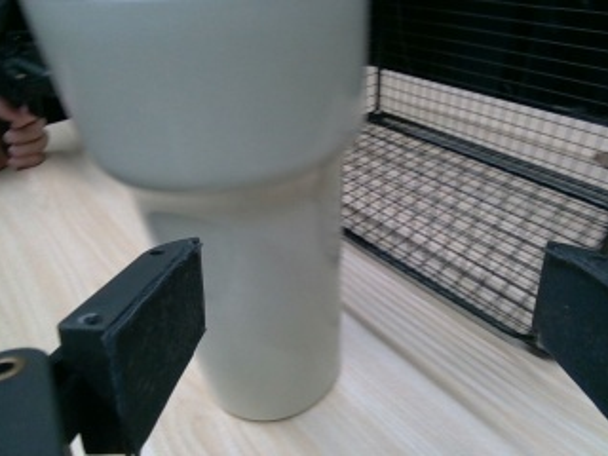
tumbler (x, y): (240, 208)
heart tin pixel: Heart tin not visible.
